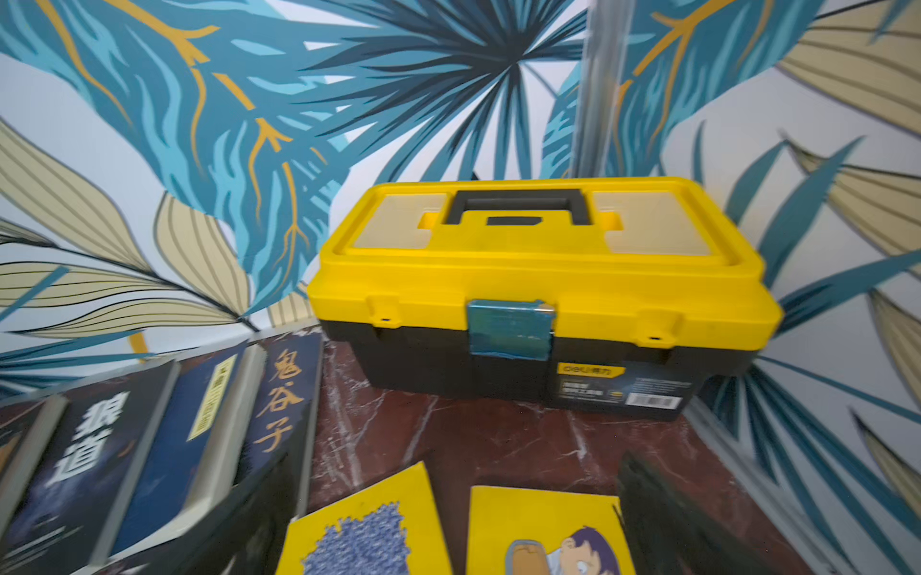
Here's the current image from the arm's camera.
> Going to the dark book at <183, 484> after the bright yellow book at <535, 532>, would the gripper head right or left?
left
> Of the left or right border of the picture, which does the dark book at <183, 484> sit nearer to?
left
